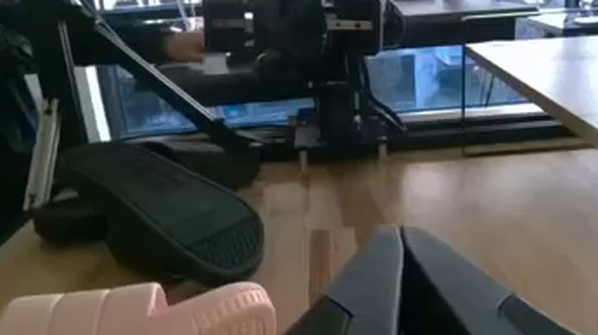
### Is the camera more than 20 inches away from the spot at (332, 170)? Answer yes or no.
Yes.

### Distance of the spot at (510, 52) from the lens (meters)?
0.581

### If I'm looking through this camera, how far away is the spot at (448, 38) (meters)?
1.074

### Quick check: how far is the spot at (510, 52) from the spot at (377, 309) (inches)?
22.6

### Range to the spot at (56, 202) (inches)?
23.8

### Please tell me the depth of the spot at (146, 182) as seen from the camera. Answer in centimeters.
51.9

